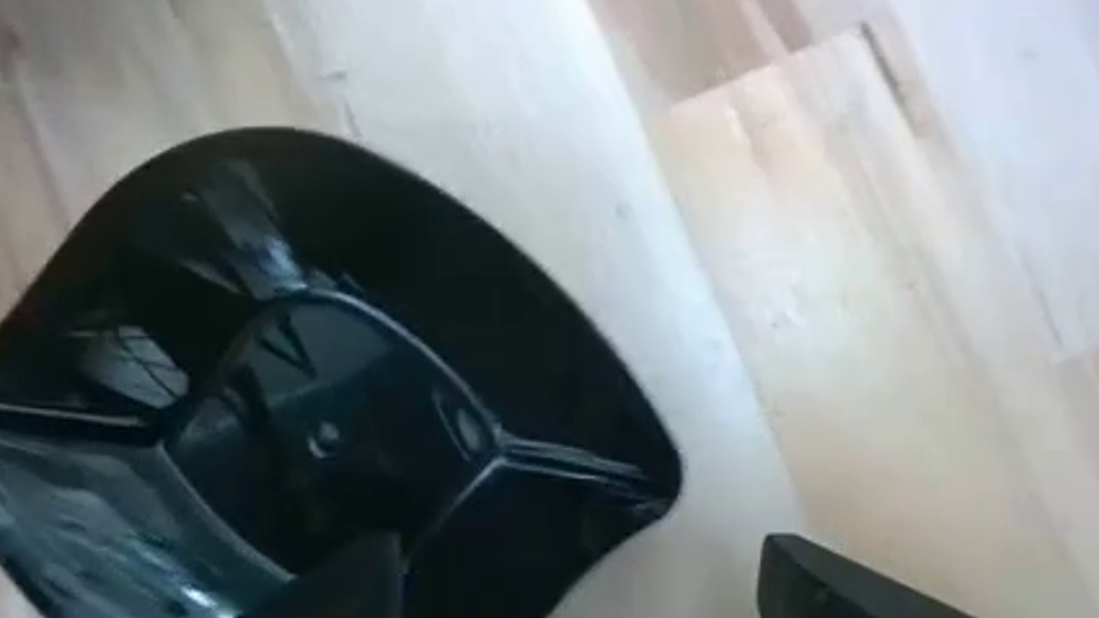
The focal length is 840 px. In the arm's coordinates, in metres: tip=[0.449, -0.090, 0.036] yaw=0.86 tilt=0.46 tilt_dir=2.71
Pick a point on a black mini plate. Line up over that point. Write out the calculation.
Black mini plate: pixel (290, 371)
Going straight down, the gripper lands at: (582, 558)
Gap right in the image ~ -0.043 m
Gap up in the image ~ 0.028 m
Image right, in the arm's axes = (cos(yaw), sin(yaw)) = (cos(0.86), sin(0.86)) = (0.652, 0.758)
Image up, in the arm's axes = (-sin(yaw), cos(yaw)) = (-0.758, 0.652)
Move = gap right * image right + gap up * image up = -0.043 * (0.652, 0.758) + 0.028 * (-0.758, 0.652) = (-0.049, -0.014) m
Target = tip + move = (0.449, -0.090) + (-0.049, -0.014) = (0.400, -0.104) m
Distance to move = sqrt((-0.049)**2 + (-0.014)**2) = 0.051 m
Lined up to begin with (within 0.02 m)? 0.051 >= 0.02, so no
